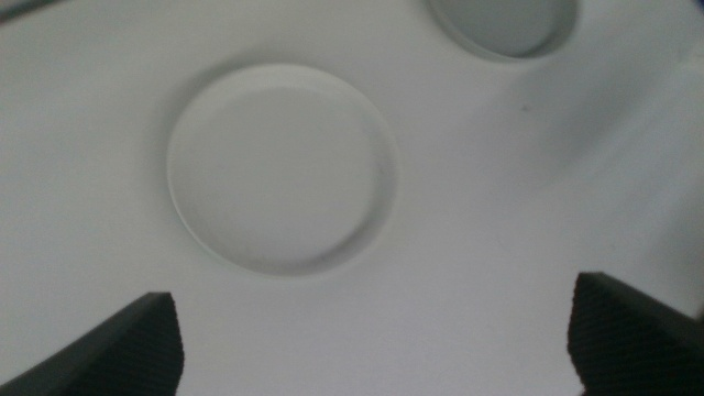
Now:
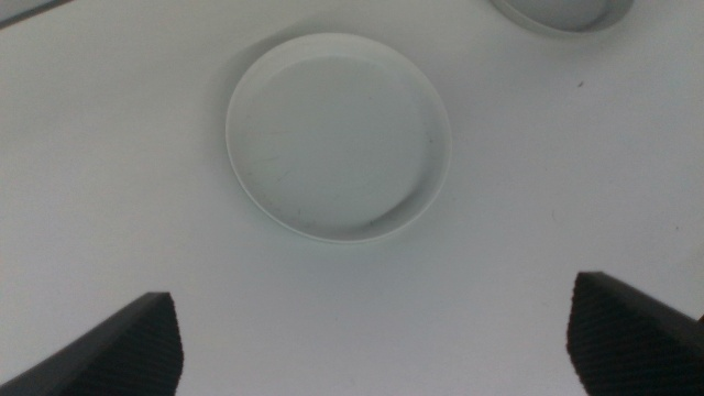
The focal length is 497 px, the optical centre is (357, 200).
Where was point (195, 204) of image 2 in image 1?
[137, 245]
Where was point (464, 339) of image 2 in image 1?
[416, 370]
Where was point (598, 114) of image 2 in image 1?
[542, 139]
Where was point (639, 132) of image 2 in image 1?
[580, 155]
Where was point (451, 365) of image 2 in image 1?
out of view
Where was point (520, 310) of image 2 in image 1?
[469, 338]
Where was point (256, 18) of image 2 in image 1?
[199, 44]
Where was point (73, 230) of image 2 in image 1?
[5, 279]
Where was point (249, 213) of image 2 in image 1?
[195, 253]
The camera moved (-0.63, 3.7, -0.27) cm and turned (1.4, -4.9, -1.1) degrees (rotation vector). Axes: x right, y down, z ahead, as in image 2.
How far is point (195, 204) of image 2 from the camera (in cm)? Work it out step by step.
Same point in image 1: (137, 245)
Lens distortion: small
Without the rotation = (137, 245) rotated by (-1.4, 4.9, 1.1) degrees = (185, 252)
Shift in y = 252 - 204 = 48 px
Pixels from centre = 252 - 200 = 52 px
Depth = (focal length * move down - pixels from centre * move ahead) / shift = (497 * 3.7 - 52 * (-0.27)) / 48 = (1838.9 - (-14.04)) / 48 = 1852.94 / 48 = 38.6 cm
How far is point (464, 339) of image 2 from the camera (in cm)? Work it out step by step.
Same point in image 1: (416, 370)
Lens distortion: small
Without the rotation = (416, 370) rotated by (-1.4, 4.9, 1.1) degrees = (457, 388)
Shift in y = 388 - 339 = 49 px
Pixels from centre = 388 - 200 = 188 px
Depth = (focal length * move down - pixels from centre * move ahead) / shift = (497 * 3.7 - 188 * (-0.27)) / 49 = (1838.9 - (-50.76)) / 49 = 1889.66 / 49 = 38.6 cm
